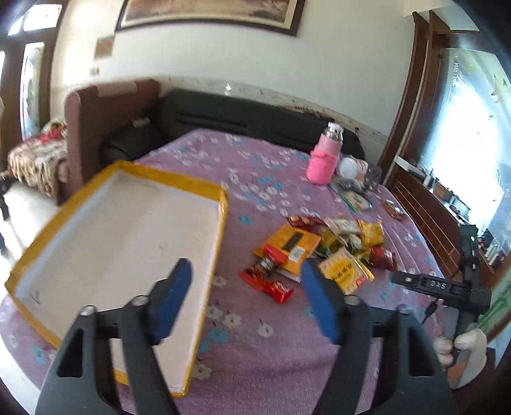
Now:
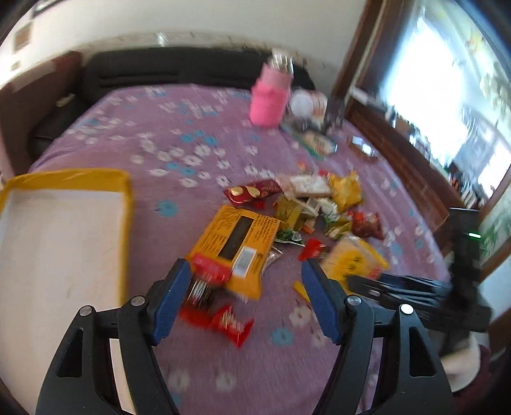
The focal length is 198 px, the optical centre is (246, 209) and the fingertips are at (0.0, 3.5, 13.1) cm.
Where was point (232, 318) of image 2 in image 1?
[281, 285]
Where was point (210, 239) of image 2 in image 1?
[274, 240]
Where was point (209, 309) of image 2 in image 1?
[266, 279]
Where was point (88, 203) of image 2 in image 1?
[189, 201]
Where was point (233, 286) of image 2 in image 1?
[287, 266]
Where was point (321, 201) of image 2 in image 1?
[351, 236]
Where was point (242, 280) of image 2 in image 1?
[295, 262]
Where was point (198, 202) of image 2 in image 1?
[267, 221]
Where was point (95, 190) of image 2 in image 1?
[197, 194]
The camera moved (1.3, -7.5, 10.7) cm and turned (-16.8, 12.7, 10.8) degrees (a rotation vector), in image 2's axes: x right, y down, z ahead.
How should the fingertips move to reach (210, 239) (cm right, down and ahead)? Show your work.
Same point in image 1: (274, 240)
Lens distortion: small
With the camera's turn undone = (274, 240) rotated by (16.8, -12.7, -10.8) degrees = (230, 180)
Parallax in y = 180 − 239 = -59 px
Pixels from centre = 180 − 209 = -29 px
Depth = (focal length × move down − pixels from centre × move ahead) ÷ parallax = (198 × (-7.5) − (-29) × 10.7) ÷ (-59) = (-1485 − (-310.3)) ÷ (-59) = -1174.7 ÷ (-59) = 19.9 cm
Right of the camera = (x − centre x) × depth ÷ focal length = (210 − 246) × 19.9 ÷ 198 = -3.6 cm
Down from the camera = (y − centre y) × depth ÷ focal length = (239 − 209) × 19.9 ÷ 198 = 3.0 cm
From the fingertips = (right, down, depth) − fingertips = (-3.6, 3.0, 19.9) − (0.0, 3.5, 13.1) = (-3.6, -0.5, 6.8) cm
Between the fingers? no
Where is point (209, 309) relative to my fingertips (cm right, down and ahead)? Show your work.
Same point in image 1: (266, 279)
Lens distortion: too large to triangulate
Depth by eye ≈ 16.0 cm
Right of the camera ≈ -3.3 cm
Down from the camera ≈ 9.0 cm
From the fingertips = (right, down, depth) − fingertips = (-3.3, 9.0, 16.0) − (0.0, 3.5, 13.1) = (-3.3, 5.5, 2.9) cm
Between the fingers? no
